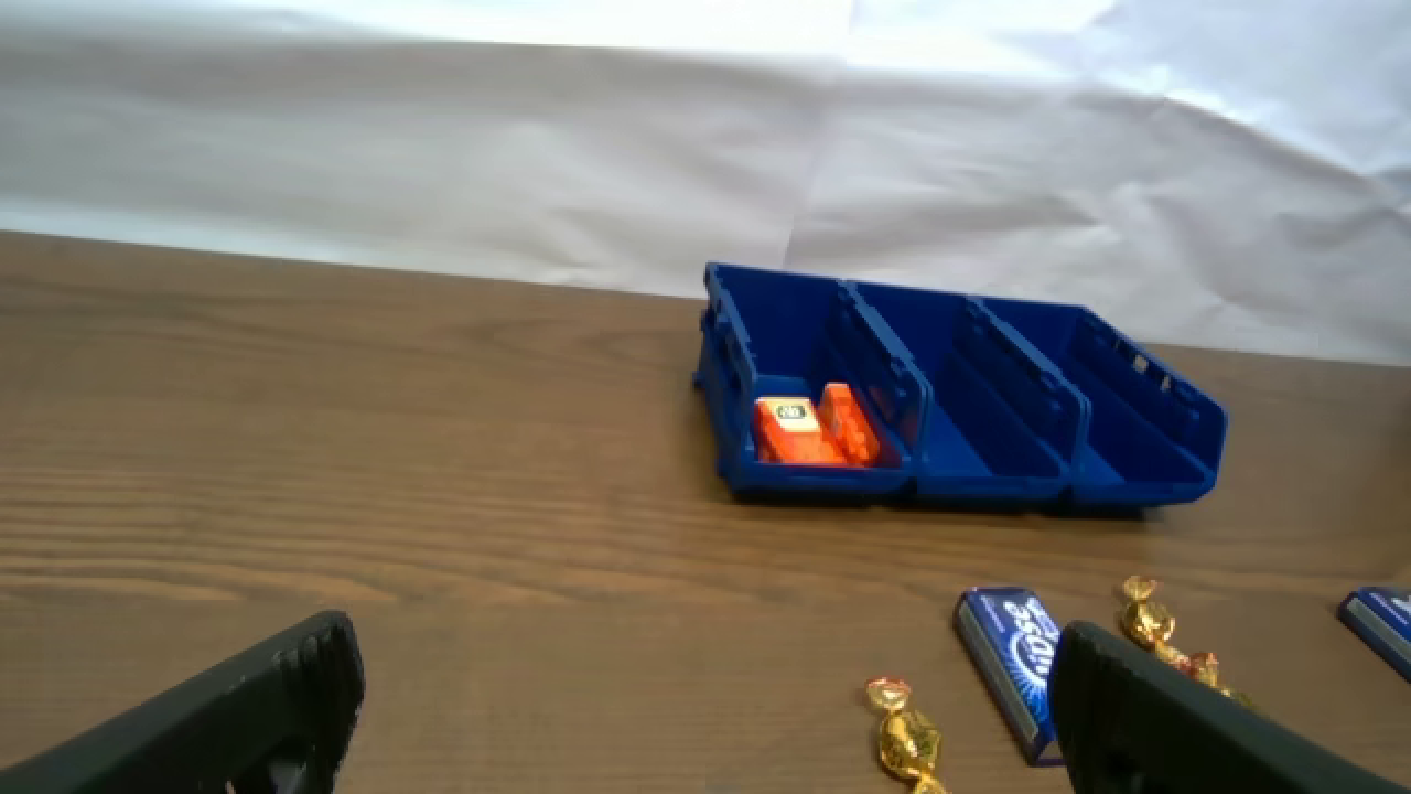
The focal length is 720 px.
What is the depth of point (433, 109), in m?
0.523
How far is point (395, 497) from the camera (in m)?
0.359
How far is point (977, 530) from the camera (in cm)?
41.7
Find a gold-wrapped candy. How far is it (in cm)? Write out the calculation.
Location: (909, 737)
Opposite edges: (878, 741), (937, 730)
Size in the image = sqrt((937 - 878)**2 + (741 - 730)**2) = 60 px
Actual size ~ 2.3 cm
Distance from the camera = focal length * actual size / size in the image = 720 * 2.3 / 60 = 27.6 cm
